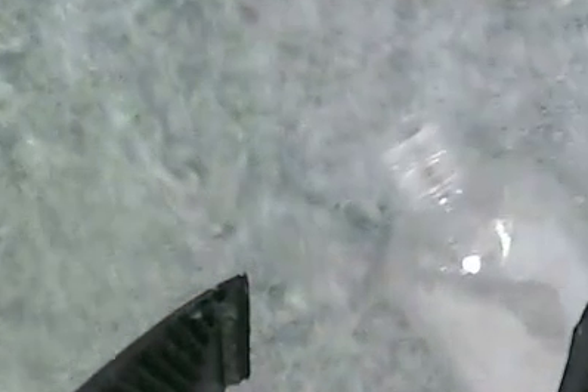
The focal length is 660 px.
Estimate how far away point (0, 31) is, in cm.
16.0
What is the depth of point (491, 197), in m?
0.170
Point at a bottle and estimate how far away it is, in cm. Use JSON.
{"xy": [492, 271], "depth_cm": 17.8}
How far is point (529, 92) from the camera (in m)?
0.158
